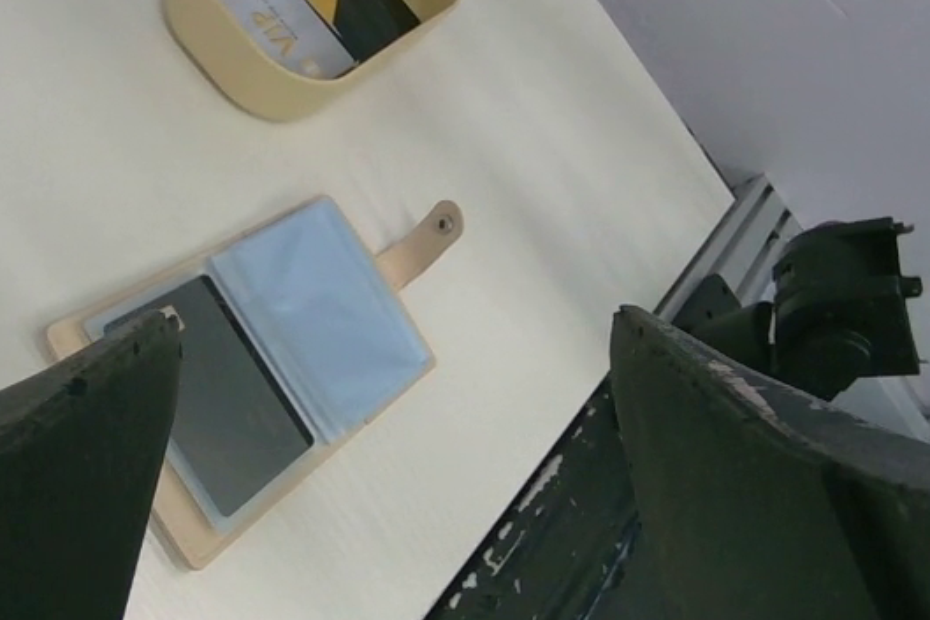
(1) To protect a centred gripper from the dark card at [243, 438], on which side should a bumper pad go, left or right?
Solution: left
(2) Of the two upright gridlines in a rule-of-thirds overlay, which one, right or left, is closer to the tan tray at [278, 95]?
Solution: left
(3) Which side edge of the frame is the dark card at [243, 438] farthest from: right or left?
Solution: right
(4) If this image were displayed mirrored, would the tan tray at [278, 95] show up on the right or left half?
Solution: right
